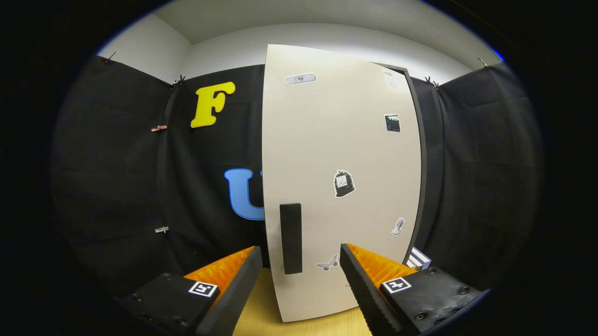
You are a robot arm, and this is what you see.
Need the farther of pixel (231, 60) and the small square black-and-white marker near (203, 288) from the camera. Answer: pixel (231, 60)
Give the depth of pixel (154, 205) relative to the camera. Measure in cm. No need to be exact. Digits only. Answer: 73
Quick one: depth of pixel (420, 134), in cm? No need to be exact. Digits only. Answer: 30
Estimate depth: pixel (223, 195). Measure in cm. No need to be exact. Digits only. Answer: 80
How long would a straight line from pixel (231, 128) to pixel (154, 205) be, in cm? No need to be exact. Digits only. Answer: 72
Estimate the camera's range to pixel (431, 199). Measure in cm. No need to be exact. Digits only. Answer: 74
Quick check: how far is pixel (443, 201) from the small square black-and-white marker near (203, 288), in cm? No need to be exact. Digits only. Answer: 109
